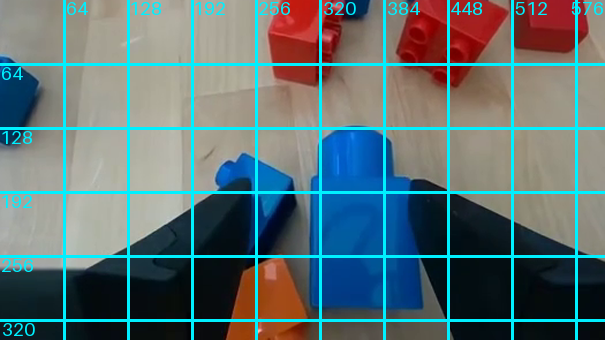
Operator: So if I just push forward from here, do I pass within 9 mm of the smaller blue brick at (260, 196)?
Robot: Nope
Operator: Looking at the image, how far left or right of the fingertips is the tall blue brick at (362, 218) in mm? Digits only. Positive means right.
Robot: +9
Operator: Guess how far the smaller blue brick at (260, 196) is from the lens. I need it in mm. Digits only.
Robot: 114
